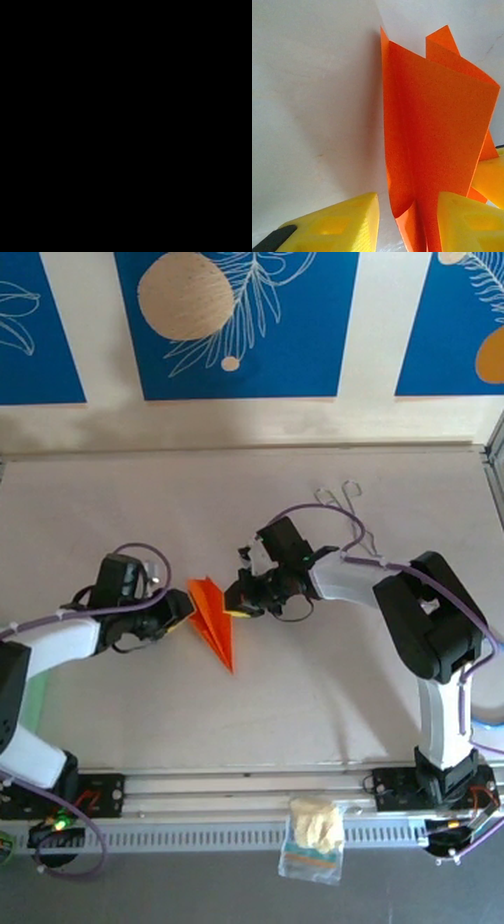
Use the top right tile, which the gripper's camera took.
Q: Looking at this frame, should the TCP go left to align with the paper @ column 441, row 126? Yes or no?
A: no
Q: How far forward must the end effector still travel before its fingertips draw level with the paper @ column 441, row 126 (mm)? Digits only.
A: 19
